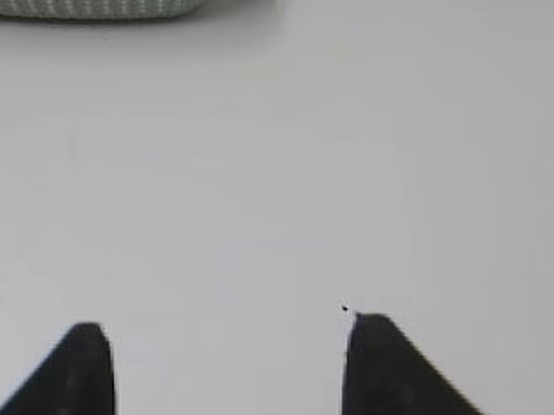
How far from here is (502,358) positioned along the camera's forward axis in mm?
375

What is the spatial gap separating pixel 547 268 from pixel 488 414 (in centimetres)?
8.3

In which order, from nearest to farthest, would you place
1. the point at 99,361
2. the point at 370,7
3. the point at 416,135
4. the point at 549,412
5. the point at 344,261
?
the point at 99,361 < the point at 549,412 < the point at 344,261 < the point at 416,135 < the point at 370,7

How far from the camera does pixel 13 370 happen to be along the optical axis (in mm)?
356

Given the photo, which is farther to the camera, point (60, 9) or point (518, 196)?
point (60, 9)

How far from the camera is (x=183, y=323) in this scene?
14.75 inches

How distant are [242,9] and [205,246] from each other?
0.570ft

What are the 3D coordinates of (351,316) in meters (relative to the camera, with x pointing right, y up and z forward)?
(0.033, -0.048, 0.383)

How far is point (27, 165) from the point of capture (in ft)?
1.395

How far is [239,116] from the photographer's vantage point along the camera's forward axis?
455 millimetres

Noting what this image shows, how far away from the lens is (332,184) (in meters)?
0.428

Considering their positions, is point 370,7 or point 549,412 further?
point 370,7

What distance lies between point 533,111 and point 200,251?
0.657 feet

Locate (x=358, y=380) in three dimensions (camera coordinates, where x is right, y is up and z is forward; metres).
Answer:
(0.010, -0.022, 0.110)

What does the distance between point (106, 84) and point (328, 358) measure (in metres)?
0.198

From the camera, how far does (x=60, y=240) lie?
1.304 ft

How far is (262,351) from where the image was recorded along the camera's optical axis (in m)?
0.369

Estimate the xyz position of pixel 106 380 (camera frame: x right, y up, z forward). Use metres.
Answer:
(-0.021, -0.021, 0.106)

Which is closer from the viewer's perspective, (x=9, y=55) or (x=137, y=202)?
(x=137, y=202)

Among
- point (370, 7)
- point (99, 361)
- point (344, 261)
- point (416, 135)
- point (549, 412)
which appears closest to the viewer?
point (99, 361)

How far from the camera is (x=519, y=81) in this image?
0.483m

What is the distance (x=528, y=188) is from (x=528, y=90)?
0.072 m

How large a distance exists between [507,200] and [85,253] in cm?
20.7
